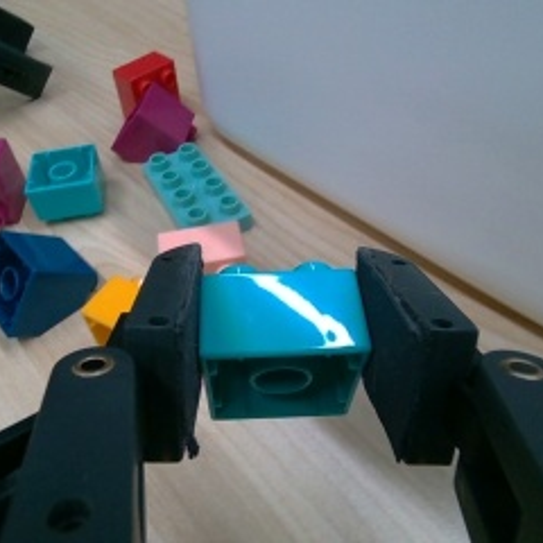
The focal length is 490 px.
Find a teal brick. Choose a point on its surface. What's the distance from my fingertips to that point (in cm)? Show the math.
Where the fingertips would meet: pixel (277, 299), depth ≈ 11.2 cm
Teal brick: pixel (197, 197), depth ≈ 23.4 cm
Forward = object depth - fingertip depth = 23.4 - 11.2 = 12.2 cm
Right of the fingertips ≈ -2.8 cm
Down from the fingertips ≈ -4.1 cm
Distance = √(forward² + right² + down²) = √(12.2² + (-2.8)² + (-4.1)²) = 13.2 cm
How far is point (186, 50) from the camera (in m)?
0.360
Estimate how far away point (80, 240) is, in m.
0.234
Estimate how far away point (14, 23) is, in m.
0.365
